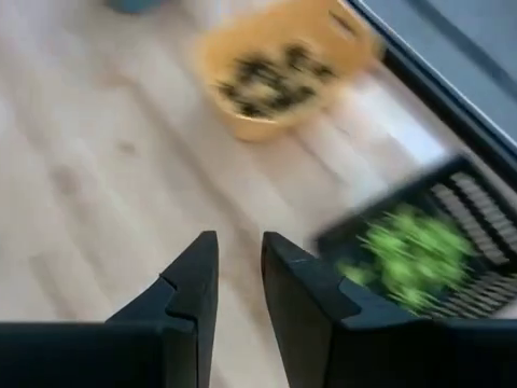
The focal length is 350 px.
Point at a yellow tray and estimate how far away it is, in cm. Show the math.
Position in the image: (320, 23)
Endpoints: (213, 100), (360, 20)
Size in pixels = √((360 - 213)² + (100 - 20)²) = 167 px
True size ≈ 15.8 cm
Depth = focal length · true size / size in pixels = 350 · 15.8 / 167 = 33.1 cm
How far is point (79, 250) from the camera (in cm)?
31.1
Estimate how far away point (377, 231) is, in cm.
30.7
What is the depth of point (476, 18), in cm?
145.3
